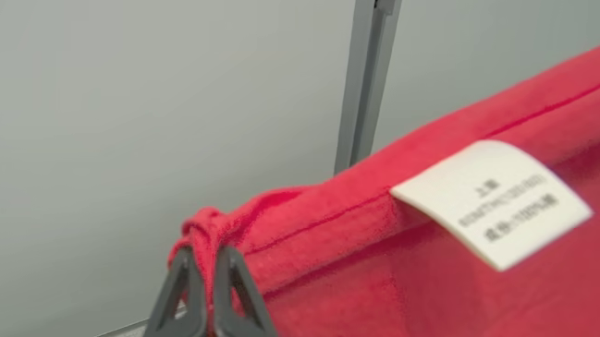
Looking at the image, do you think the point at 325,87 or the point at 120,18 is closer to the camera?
the point at 120,18

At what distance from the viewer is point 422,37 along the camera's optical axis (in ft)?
2.14

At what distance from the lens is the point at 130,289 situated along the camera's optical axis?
0.60 m

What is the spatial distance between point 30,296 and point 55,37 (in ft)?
1.09

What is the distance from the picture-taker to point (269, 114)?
1.891 ft

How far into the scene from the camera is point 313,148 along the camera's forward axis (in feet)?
2.11

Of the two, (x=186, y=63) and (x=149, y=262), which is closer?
(x=186, y=63)

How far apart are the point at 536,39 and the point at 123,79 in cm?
61.8

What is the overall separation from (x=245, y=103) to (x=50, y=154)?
23.0 cm

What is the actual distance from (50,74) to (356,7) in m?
0.35

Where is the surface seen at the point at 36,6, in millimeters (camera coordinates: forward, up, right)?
(386, 148, -234)

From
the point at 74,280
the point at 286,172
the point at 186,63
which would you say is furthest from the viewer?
the point at 286,172

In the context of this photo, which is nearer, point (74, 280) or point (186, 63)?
point (186, 63)

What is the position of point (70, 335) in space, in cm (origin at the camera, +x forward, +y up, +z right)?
(58.4, -24.0, -32.9)

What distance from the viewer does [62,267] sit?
20.66 inches

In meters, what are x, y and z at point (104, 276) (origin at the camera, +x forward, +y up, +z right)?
(0.566, -0.145, -0.264)

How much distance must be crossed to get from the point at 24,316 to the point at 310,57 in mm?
497

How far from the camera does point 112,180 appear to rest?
0.50 m

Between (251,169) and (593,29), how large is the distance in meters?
0.60

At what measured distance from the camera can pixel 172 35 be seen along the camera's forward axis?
46.5 cm

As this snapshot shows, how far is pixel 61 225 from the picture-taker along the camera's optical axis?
49.8 cm

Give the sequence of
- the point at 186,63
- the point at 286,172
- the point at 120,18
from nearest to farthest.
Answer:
the point at 120,18
the point at 186,63
the point at 286,172

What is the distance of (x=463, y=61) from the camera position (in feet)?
2.34
